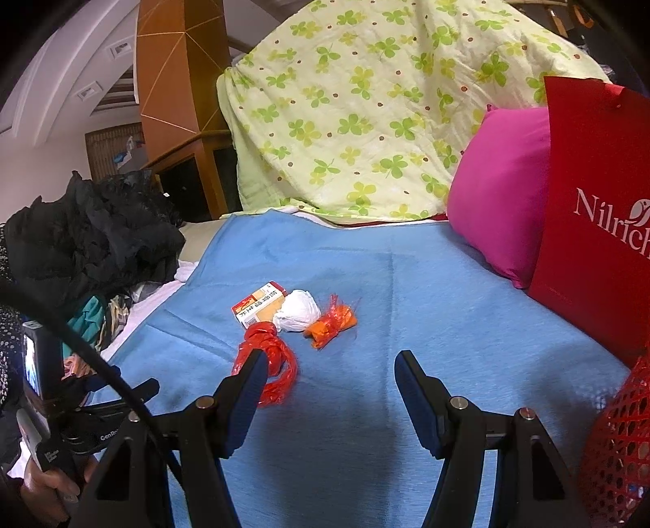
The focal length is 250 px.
In camera coordinates, the spot at 322,345 has a depth of 12.1 inches.
Between the spot at 130,310 and the spot at 227,114, the one more in the foreground is the spot at 130,310.
Between the spot at 300,387 and the spot at 435,462, the more distant from the lens is the spot at 300,387.
The spot at 448,403 sits 2.9 inches from the camera.
The spot at 227,114 lies at a distance from the spot at 130,310 of about 35.3 inches.
The distance of the spot at 448,403 from the spot at 300,387 is about 8.4 inches.
The spot at 248,347 sits 10.2 inches from the camera.
The spot at 248,347 and the spot at 435,462 sit about 8.7 inches from each other.
